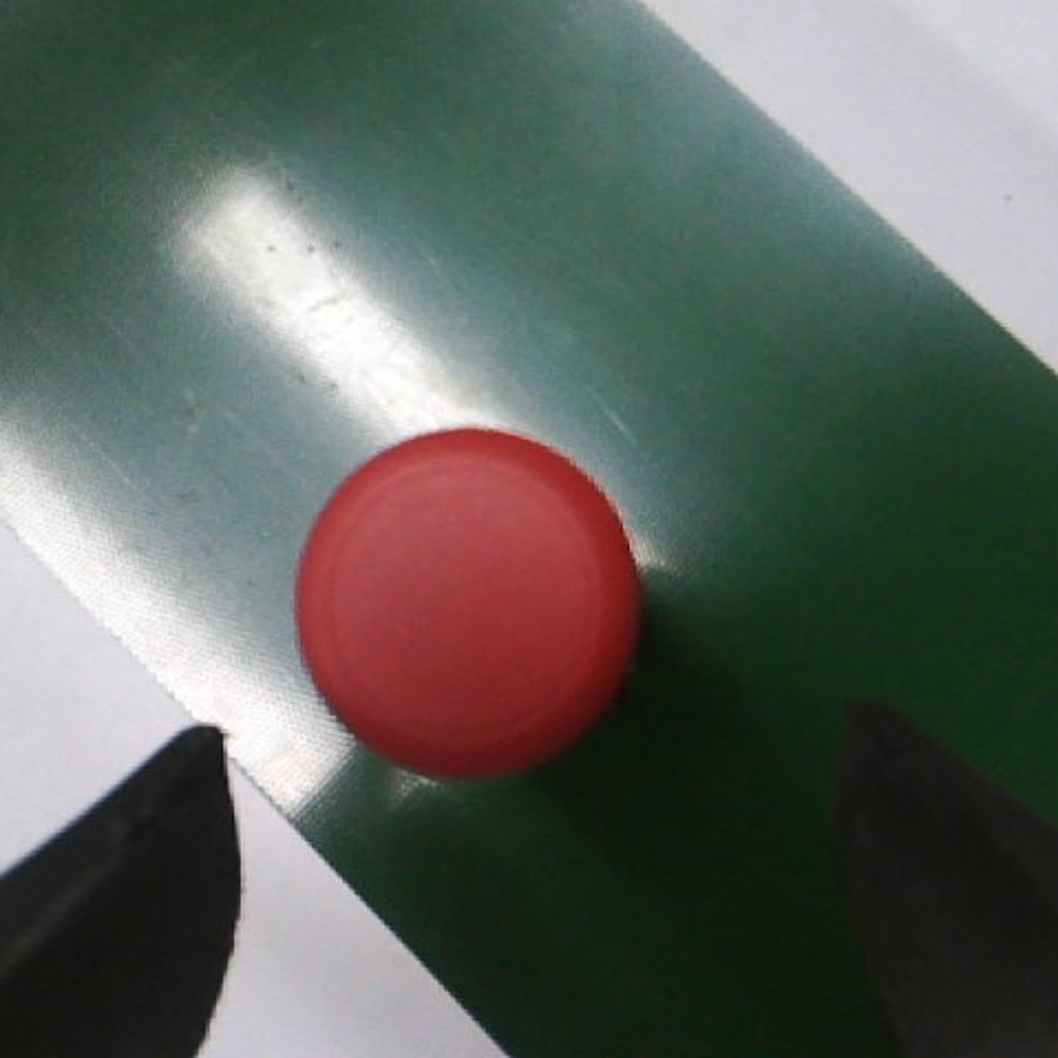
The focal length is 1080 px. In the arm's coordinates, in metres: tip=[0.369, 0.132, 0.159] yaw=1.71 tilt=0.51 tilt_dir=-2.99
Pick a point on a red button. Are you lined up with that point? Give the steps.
Red button: at (469, 593)
Going straight down, the gripper lands at: (557, 749)
Offset right in the picture ~ -0.008 m
Offset up in the picture ~ 0.021 m
Picture right, in the arm's axes = (cos(yaw), sin(yaw)) = (cos(1.71), sin(1.71)) = (-0.139, 0.990)
Picture up, in the arm's axes = (-sin(yaw), cos(yaw)) = (-0.990, -0.139)
Move = offset right * picture right + offset up * picture up = -0.008 * (-0.139, 0.990) + 0.021 * (-0.990, -0.139) = (-0.020, -0.011) m
Target = tip + move = (0.369, 0.132) + (-0.020, -0.011) = (0.349, 0.121) m
Distance to move = sqrt((-0.020)**2 + (-0.011)**2) = 0.023 m
Lined up (within 0.02 m)? 0.023 >= 0.02, so no
